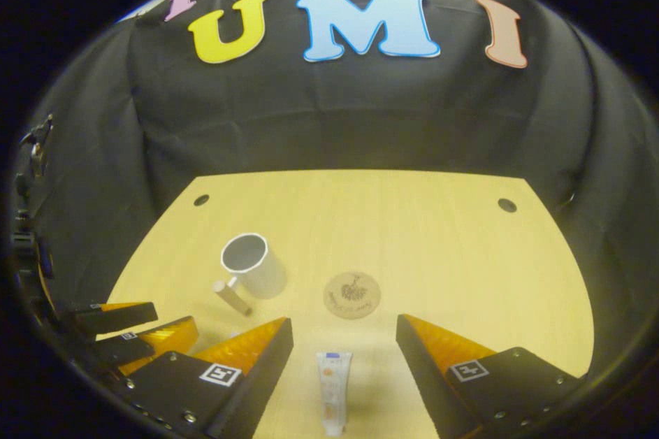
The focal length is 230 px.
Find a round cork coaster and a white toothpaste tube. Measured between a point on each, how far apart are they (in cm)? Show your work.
Round cork coaster: pixel (353, 289), depth ≈ 33.2 cm
White toothpaste tube: pixel (335, 359), depth ≈ 25.6 cm
Offset across the image ≈ 9.4 cm
Depth offset = 33.2 − 25.6 = 7.6 cm
Straight-line distance = √(offset across the image² + depth offset²) = √(9.4² + 7.6²) = 12.1 cm
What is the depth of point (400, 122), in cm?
51.2
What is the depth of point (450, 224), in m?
0.408
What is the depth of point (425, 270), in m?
0.345
